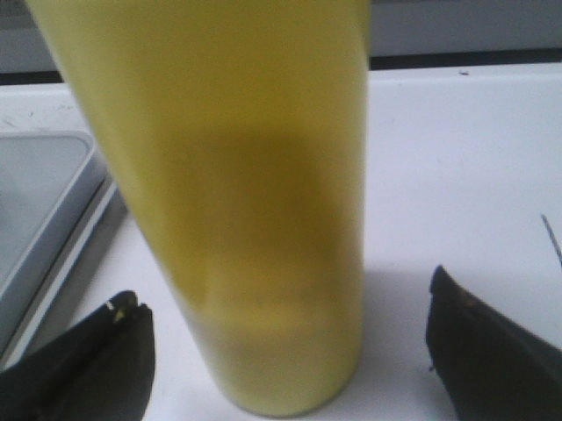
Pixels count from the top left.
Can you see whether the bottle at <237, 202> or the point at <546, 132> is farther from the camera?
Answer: The point at <546, 132>.
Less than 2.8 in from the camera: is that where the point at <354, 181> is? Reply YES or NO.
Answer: NO.
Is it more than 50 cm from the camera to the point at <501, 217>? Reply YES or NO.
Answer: NO.
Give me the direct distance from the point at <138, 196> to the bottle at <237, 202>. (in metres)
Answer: 0.022 m.
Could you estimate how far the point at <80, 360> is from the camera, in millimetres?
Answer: 82 mm.
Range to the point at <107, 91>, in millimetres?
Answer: 74 mm.
